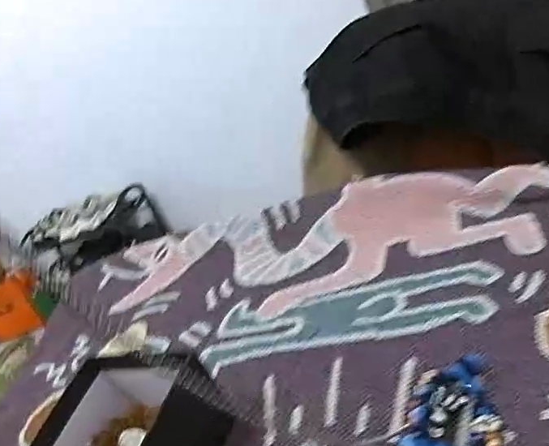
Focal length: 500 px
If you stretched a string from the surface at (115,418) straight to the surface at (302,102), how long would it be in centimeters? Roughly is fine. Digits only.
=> 153
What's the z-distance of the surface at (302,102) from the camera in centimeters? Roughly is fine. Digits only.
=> 174
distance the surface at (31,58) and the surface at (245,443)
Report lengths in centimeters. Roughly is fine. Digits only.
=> 201
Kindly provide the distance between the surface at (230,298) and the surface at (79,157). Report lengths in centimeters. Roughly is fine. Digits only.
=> 180
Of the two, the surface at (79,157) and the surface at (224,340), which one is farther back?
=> surface at (79,157)
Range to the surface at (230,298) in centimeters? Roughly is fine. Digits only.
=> 45
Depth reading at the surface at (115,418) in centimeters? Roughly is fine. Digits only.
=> 33
